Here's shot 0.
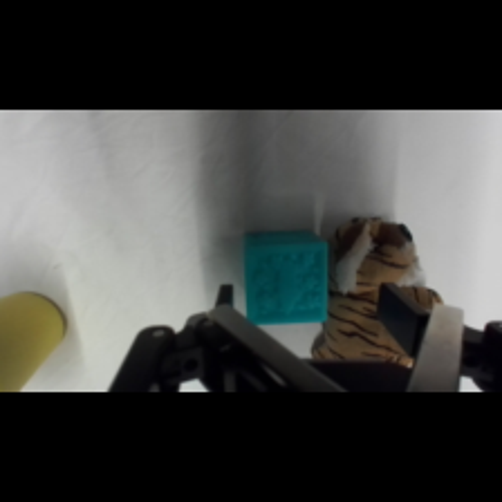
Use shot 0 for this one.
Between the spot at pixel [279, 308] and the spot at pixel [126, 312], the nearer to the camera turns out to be the spot at pixel [279, 308].
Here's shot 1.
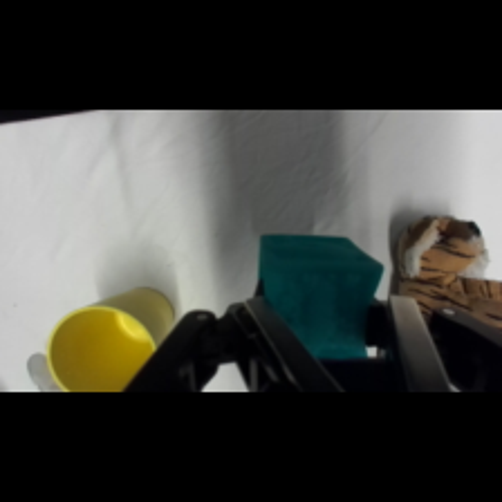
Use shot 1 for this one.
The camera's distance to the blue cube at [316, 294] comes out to 0.123 meters.
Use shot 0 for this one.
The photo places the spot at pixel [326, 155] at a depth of 0.206 meters.
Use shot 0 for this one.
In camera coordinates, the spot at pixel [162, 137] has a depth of 0.201 meters.
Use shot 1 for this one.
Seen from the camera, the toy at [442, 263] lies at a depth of 0.216 meters.
